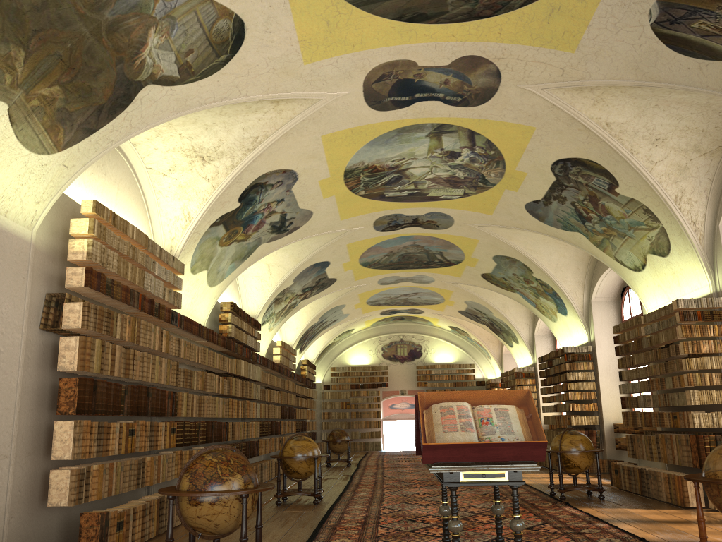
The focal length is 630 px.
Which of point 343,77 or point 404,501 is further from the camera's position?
point 404,501

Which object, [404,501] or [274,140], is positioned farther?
[404,501]

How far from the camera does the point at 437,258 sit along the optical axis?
22.9 meters

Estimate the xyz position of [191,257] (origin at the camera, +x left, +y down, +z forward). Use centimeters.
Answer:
(364, -55, 1340)

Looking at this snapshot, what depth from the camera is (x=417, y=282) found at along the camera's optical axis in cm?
2706

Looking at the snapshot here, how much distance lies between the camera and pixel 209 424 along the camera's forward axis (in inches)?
551

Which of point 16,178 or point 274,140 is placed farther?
point 274,140

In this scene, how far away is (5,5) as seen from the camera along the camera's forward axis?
6.16m

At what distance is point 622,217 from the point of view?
13.9 metres

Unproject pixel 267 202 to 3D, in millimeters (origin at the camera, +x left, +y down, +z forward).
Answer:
(2122, -1846, 14201)

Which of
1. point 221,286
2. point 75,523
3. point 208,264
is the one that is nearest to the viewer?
point 75,523

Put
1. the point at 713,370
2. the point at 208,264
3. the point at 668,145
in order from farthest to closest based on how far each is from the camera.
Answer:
the point at 208,264 > the point at 713,370 > the point at 668,145

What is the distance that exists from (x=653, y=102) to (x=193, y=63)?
766 cm

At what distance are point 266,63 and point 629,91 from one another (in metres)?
6.02

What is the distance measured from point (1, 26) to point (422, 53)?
617 centimetres

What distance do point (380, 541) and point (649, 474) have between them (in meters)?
6.87

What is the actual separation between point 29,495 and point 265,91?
22.3 ft

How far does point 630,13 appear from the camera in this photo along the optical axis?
28.2ft

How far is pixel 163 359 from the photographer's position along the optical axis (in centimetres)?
1125

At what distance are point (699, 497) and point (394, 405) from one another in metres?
31.5

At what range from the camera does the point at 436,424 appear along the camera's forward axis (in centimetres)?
652

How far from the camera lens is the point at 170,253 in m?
12.8

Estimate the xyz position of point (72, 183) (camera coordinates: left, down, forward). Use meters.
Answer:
(4.36, -1.51, 9.45)
